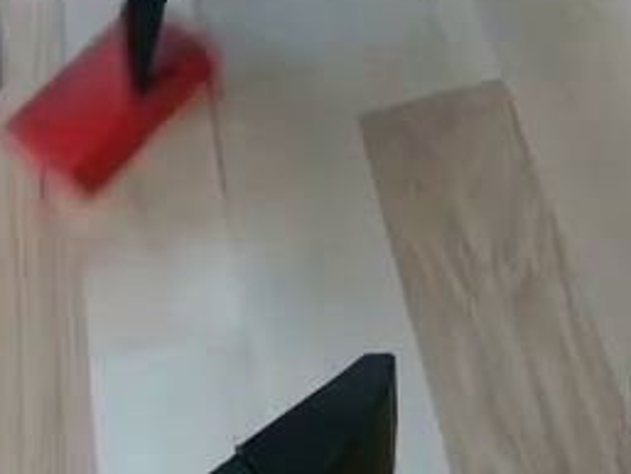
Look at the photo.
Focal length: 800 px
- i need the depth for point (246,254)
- roughly 23.1 centimetres
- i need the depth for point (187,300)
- roughly 22.9 centimetres
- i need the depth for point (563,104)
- roughly 23.0 centimetres
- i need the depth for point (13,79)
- roughly 28.0 centimetres
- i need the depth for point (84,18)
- roughly 28.5 centimetres
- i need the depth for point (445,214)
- roughly 22.3 centimetres
